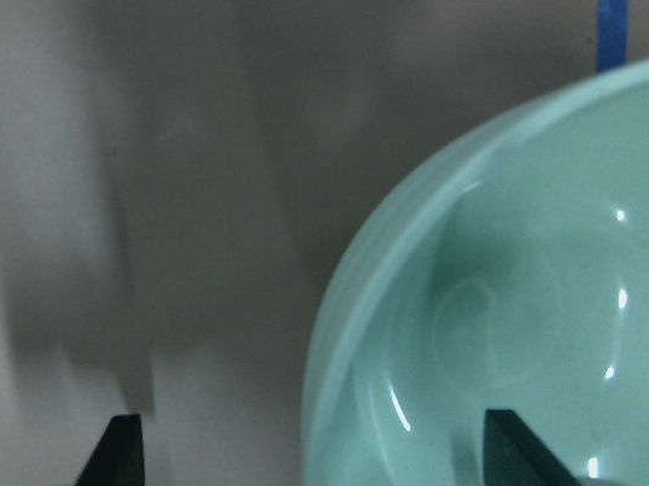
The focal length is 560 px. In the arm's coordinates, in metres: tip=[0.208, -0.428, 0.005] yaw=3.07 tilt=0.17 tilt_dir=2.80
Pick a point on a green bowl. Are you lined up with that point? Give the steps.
Green bowl: at (492, 285)
Going straight down, the gripper lands at: (309, 424)
Offset right in the picture ~ 0.055 m
Offset up in the picture ~ 0.038 m
Picture right, in the arm's axes = (cos(yaw), sin(yaw)) = (cos(3.07), sin(3.07)) = (-0.997, 0.072)
Picture up, in the arm's axes = (-sin(yaw), cos(yaw)) = (-0.072, -0.997)
Move = offset right * picture right + offset up * picture up = 0.055 * (-0.997, 0.072) + 0.038 * (-0.072, -0.997) = (-0.058, -0.034) m
New position = tip + move = (0.208, -0.428) + (-0.058, -0.034) = (0.150, -0.462) m
Length of the move = sqrt((-0.058)**2 + (-0.034)**2) = 0.067 m
Lined up (within 0.02 m)? 0.067 >= 0.02, so no
